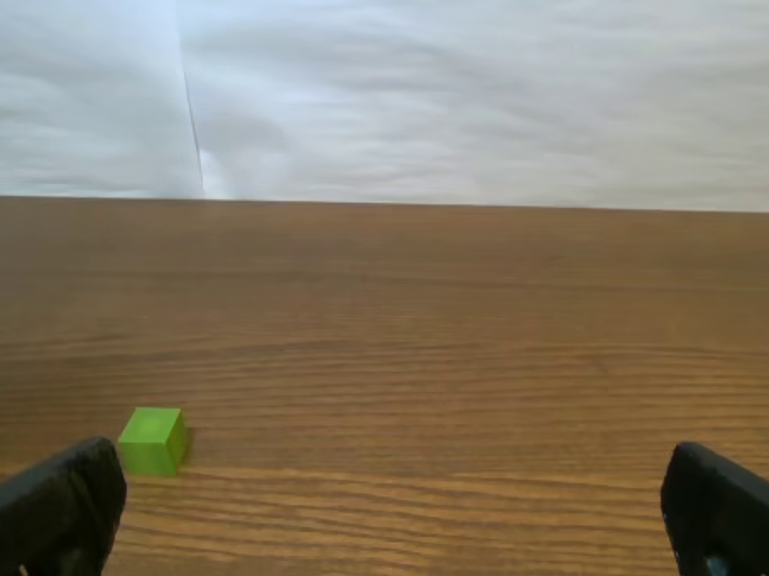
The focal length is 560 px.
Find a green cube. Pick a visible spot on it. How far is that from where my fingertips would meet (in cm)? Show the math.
Where the fingertips would meet: pixel (391, 471), depth ≈ 9.9 cm
Green cube: pixel (154, 440), depth ≈ 30.3 cm
Forward = object depth - fingertip depth = 30.3 - 9.9 = 20.4 cm
Right of the fingertips ≈ -12.9 cm
Down from the fingertips ≈ 4.6 cm
Distance = sqrt(forward^2 + right^2 + down^2) = sqrt(20.4^2 + (-12.9)^2 + 4.6^2) = 24.6 cm
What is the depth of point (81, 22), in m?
0.55
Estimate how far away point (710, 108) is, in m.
0.57
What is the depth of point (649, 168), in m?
0.61
